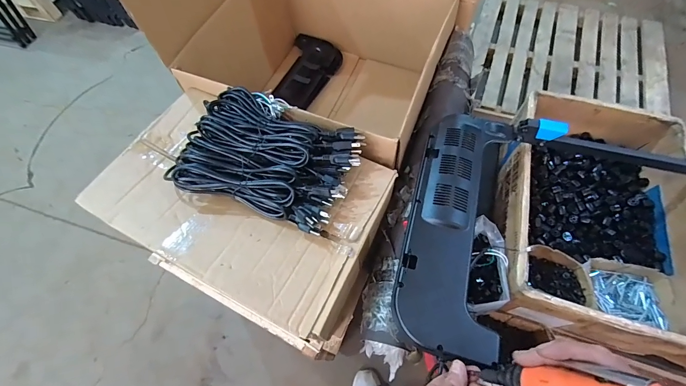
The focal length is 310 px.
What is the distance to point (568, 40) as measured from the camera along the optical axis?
6.594 ft

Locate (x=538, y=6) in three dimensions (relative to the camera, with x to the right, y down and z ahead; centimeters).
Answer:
(135.0, -128.3, 215.3)

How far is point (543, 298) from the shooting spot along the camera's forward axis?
0.554m

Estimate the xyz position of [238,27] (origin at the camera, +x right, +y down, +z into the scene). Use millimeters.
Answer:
(-307, -486, 918)

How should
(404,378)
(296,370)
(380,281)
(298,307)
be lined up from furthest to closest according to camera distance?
1. (296,370)
2. (404,378)
3. (380,281)
4. (298,307)

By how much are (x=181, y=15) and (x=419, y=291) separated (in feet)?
2.370

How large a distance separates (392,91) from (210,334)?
121.4cm

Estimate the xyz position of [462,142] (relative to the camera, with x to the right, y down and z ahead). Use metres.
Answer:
(0.245, -0.104, 0.639)

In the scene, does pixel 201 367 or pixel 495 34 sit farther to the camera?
pixel 495 34

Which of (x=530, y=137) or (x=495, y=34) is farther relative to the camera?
(x=495, y=34)

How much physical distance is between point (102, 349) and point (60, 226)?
715 mm

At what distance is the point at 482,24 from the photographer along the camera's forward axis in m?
2.072

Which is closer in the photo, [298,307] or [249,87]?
[298,307]

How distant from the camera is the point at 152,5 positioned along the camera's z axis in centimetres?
61.2

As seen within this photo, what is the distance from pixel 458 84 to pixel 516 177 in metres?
0.275

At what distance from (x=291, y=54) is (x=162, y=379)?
1.356 meters

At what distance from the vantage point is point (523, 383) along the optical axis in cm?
32.8

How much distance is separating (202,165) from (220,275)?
211mm

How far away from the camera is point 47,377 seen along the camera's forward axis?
1.250 m

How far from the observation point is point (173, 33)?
66.2cm

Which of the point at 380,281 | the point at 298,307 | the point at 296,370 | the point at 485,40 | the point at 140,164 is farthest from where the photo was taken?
the point at 485,40

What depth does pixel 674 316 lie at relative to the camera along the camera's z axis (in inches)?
24.19

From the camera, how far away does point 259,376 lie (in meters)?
1.261
